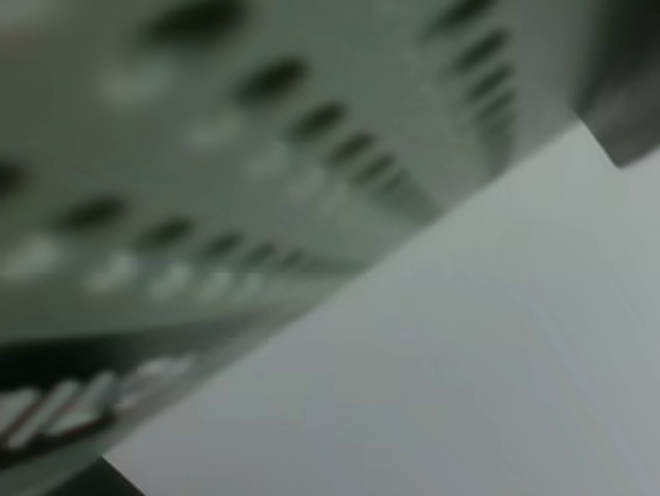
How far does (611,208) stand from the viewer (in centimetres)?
42.6

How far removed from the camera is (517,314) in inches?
17.19

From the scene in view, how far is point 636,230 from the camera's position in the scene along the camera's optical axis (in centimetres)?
43.3

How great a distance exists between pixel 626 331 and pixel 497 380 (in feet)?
0.168

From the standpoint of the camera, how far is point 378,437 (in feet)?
1.455

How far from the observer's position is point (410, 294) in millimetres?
421

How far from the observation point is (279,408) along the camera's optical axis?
1.408 ft

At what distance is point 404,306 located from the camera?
422 millimetres

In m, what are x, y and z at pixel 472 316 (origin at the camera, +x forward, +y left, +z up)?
(0.431, -0.049, -0.024)

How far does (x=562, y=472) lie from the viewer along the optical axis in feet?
1.552

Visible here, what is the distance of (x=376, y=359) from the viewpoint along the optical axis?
43.0 centimetres

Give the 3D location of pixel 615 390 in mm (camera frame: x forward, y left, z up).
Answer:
(464, -107, -53)

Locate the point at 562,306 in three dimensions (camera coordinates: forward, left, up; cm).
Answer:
(44.0, -8.3, -2.1)
